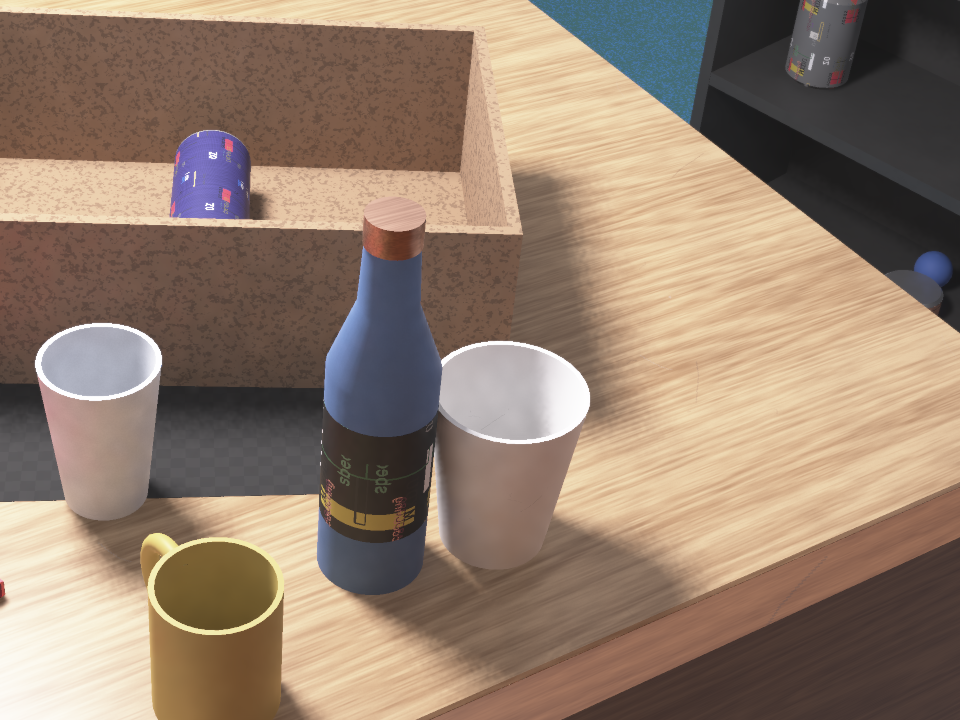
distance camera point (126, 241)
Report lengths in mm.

Approximately 1007 millimetres.

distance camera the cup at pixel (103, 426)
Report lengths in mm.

Approximately 926 millimetres.

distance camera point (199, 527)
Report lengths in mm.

Approximately 982 millimetres.

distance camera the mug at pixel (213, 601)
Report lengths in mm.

Approximately 887 millimetres.

